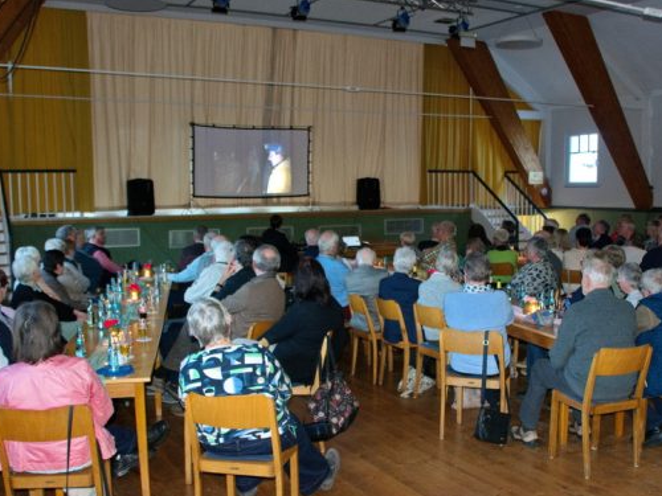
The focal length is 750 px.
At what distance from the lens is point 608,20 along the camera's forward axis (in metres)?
12.9

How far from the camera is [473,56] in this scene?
49.3 ft

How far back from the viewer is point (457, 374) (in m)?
5.17

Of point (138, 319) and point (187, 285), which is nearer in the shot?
point (138, 319)

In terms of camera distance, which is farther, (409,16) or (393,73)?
(393,73)

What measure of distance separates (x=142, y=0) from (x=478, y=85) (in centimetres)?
876

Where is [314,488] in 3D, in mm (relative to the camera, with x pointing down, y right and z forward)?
(1306, -90, 4013)

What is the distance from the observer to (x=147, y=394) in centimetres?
618

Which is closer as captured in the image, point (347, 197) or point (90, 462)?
point (90, 462)

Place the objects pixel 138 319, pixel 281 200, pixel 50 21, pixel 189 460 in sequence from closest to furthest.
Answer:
pixel 189 460 → pixel 138 319 → pixel 50 21 → pixel 281 200

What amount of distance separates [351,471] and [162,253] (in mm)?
8839

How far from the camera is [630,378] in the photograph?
4.46 m

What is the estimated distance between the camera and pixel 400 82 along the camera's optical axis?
15.6m

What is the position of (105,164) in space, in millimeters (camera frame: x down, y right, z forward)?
(-1463, -3967, 13179)

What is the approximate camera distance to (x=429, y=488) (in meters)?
4.32

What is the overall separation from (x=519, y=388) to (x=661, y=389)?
1.79m

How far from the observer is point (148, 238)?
12.7 m

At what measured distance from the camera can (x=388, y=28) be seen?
48.3 ft

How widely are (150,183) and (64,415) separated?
1004 centimetres

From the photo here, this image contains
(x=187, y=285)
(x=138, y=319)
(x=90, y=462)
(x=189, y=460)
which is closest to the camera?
(x=90, y=462)

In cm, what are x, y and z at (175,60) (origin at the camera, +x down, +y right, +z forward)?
(-339, -280, 1355)

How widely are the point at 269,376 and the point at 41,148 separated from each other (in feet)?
34.4

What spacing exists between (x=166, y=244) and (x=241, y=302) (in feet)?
25.6
